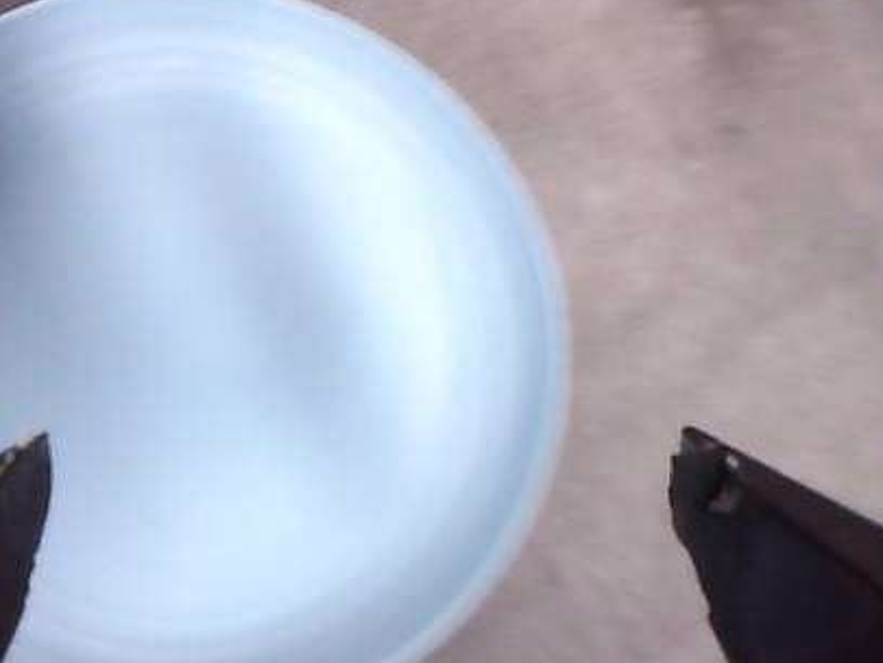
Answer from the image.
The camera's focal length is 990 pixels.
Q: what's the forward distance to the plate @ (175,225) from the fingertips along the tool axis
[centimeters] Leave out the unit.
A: 15.8
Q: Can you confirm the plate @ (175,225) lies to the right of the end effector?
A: No
